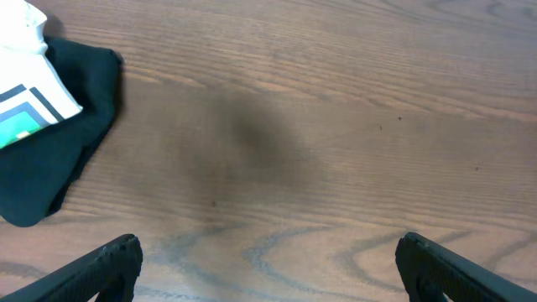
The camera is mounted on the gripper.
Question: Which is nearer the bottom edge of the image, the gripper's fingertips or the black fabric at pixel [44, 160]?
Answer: the gripper's fingertips

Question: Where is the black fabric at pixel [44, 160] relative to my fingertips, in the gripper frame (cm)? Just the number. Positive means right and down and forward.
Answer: [-22.7, 5.5, 16.7]

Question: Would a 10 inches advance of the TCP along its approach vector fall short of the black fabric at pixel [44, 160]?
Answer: nope

